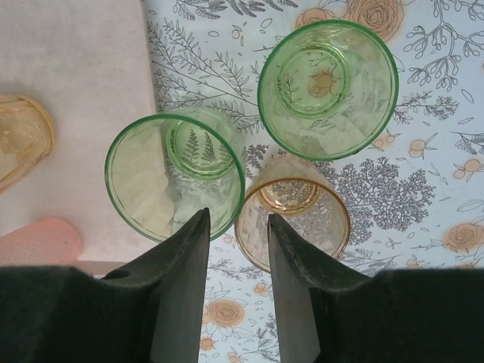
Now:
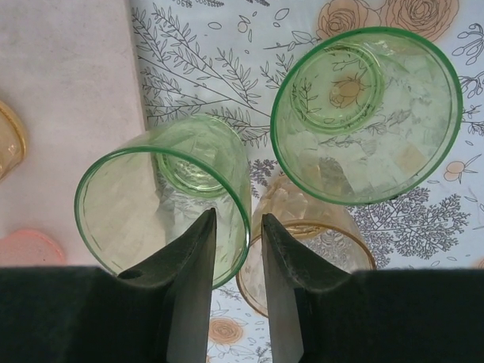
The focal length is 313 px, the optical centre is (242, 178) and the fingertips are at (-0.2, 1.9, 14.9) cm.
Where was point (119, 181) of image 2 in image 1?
[133, 167]
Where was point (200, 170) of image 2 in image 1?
[202, 156]
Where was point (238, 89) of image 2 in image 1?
[233, 84]
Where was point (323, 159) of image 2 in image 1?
[307, 141]
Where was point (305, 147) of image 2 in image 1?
[291, 131]
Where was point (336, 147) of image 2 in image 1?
[316, 130]
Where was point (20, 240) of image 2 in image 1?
[43, 227]
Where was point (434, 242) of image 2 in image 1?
[408, 214]
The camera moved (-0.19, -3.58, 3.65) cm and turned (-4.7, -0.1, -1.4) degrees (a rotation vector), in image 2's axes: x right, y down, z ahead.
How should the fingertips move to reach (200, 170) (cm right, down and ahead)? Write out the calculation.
Same point in image 1: (202, 156)
Lens distortion: small
Corrected for the turn = (202, 156) rotated by (4.7, 0.1, 1.4) degrees = (203, 129)
Shift in y = 129 − 170 = -41 px
Pixels from centre = 129 − 178 = -49 px
Depth = (focal length × move down − pixels from centre × move ahead) ÷ shift = (313 × (-3.58) − (-49) × 3.65) ÷ (-41) = (-1120.54 − (-178.85)) ÷ (-41) = -941.69 ÷ (-41) = 23.0 cm
Right of the camera = (x − centre x) × depth ÷ focal length = (200 − 242) × 23.0 ÷ 313 = -3.1 cm
Down from the camera = (y − centre y) × depth ÷ focal length = (170 − 178) × 23.0 ÷ 313 = -0.6 cm
Offset = (right, down, depth) − fingertips = (-3.1, -0.6, 23.0) − (-0.2, 1.9, 14.9) = (-2.9, -2.5, 8.1) cm
Between the fingers? no
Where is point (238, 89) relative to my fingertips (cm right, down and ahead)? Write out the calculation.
Same point in image 1: (233, 84)
Lens distortion: small
Corrected for the turn = (233, 84) rotated by (4.7, 0.1, 1.4) degrees = (236, 55)
Shift in y = 55 − 89 = -34 px
Pixels from centre = 55 − 178 = -123 px
Depth = (focal length × move down − pixels from centre × move ahead) ÷ shift = (313 × (-3.58) − (-123) × 3.65) ÷ (-34) = (-1120.54 − (-448.95)) ÷ (-34) = -671.59 ÷ (-34) = 19.8 cm
Right of the camera = (x − centre x) × depth ÷ focal length = (238 − 242) × 19.8 ÷ 313 = -0.3 cm
Down from the camera = (y − centre y) × depth ÷ focal length = (89 − 178) × 19.8 ÷ 313 = -5.6 cm
Offset = (right, down, depth) − fingertips = (-0.3, -5.6, 19.8) − (-0.2, 1.9, 14.9) = (-0.1, -7.5, 4.9) cm
Between the fingers? no
